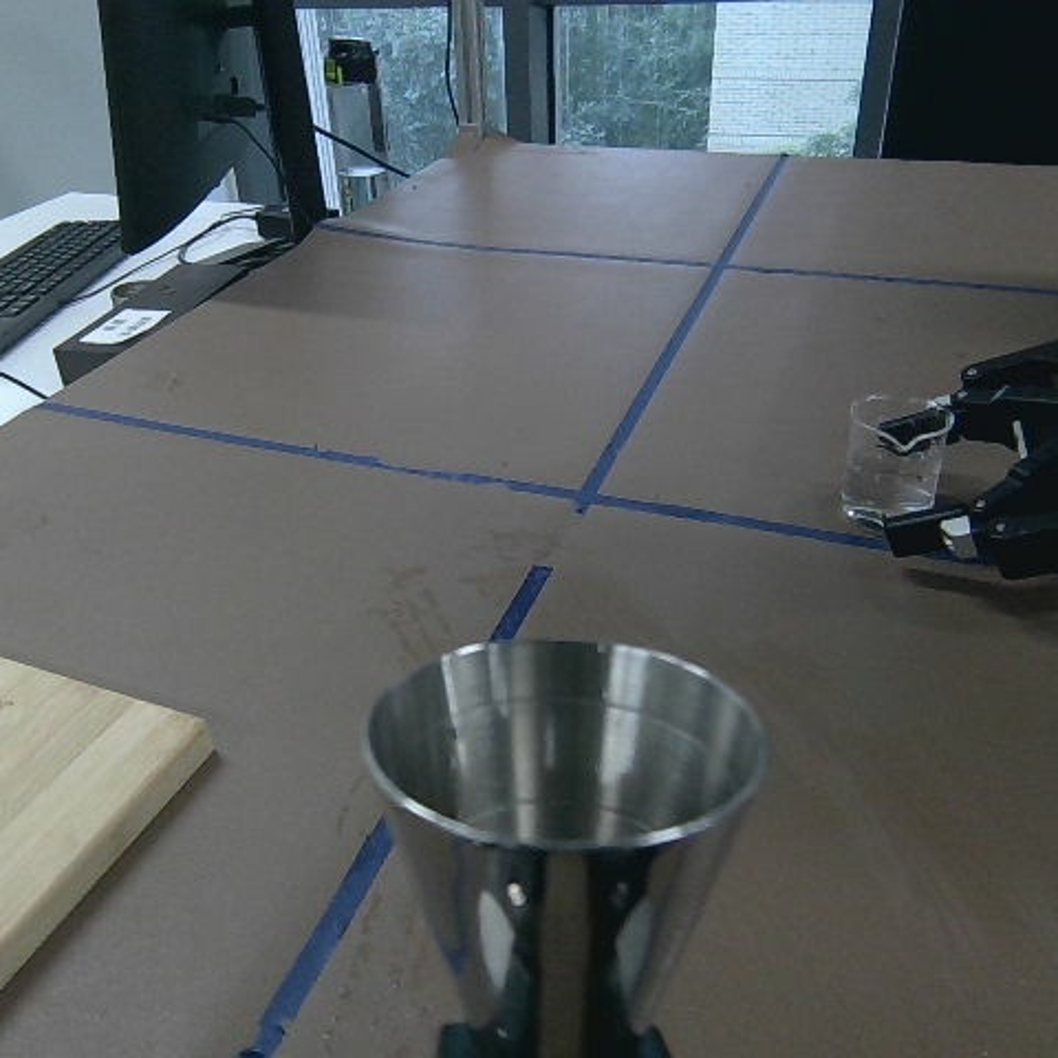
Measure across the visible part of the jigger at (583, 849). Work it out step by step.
Physical size: about 6.1 cm
Opposite edges: (400, 849), (726, 849)
Size in the image = 726 - 400 = 326 px
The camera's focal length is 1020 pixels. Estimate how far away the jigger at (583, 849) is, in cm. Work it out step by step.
Depth = focal length * physical size / size in the image = 1020 * 6.1 / 326 = 19.1 cm
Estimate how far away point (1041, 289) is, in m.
0.804
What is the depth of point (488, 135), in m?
1.296
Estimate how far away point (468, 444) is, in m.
0.635
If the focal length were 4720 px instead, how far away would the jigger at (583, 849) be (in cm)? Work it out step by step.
Depth = focal length * physical size / size in the image = 4720 * 6.1 / 326 = 88.3 cm
